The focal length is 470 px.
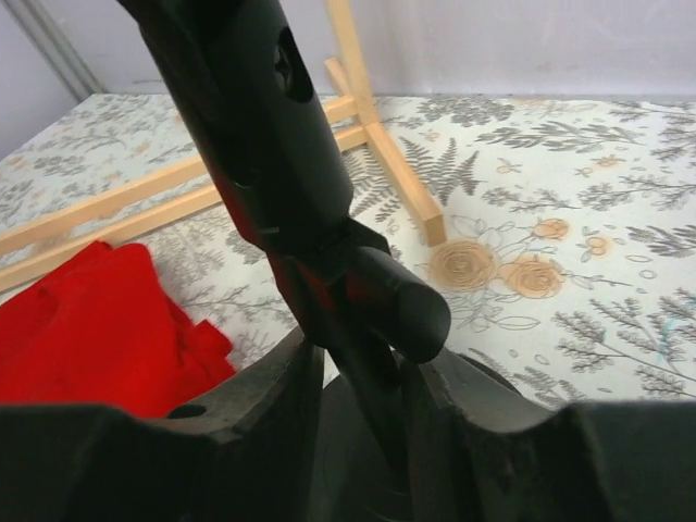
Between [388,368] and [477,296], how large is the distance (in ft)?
0.484

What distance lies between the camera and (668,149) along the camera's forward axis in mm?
289

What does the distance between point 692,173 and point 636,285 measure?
96mm

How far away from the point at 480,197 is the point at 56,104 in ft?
2.082

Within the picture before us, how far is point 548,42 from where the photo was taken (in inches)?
14.17

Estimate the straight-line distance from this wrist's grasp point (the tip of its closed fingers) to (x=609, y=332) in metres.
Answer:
0.139

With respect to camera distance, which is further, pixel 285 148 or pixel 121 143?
pixel 121 143

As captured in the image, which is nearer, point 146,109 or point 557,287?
point 557,287

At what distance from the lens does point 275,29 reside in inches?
3.06

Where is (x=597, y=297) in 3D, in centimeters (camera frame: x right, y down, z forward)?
(12.6, 1.8, 23.2)

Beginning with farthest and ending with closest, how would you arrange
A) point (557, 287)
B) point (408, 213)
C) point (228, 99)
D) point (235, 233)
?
1. point (235, 233)
2. point (408, 213)
3. point (557, 287)
4. point (228, 99)

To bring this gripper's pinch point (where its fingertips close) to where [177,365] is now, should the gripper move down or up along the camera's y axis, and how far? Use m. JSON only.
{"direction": "down", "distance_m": 0.032}

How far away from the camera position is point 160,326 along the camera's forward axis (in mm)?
253

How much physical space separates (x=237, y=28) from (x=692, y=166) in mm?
300

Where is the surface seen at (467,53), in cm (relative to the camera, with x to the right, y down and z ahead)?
(10.1, -17.6, 39.7)

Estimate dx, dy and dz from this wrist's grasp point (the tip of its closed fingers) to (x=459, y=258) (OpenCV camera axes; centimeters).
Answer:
(6.2, -2.2, 12.6)

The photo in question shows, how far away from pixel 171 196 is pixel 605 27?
35.4cm

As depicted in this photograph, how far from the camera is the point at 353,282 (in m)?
0.096

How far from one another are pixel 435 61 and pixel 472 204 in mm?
181

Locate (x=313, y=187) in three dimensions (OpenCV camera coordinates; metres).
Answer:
(-0.007, -0.014, 0.091)

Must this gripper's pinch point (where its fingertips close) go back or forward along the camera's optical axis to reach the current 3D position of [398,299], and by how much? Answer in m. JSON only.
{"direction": "back", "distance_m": 0.060}

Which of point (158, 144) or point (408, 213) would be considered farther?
point (158, 144)

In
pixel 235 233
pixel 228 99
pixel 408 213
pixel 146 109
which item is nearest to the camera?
pixel 228 99

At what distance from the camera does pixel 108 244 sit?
35.9 cm

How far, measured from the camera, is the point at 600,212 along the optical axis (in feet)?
0.884

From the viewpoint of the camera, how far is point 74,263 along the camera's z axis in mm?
342

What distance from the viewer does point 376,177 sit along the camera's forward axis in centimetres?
35.1
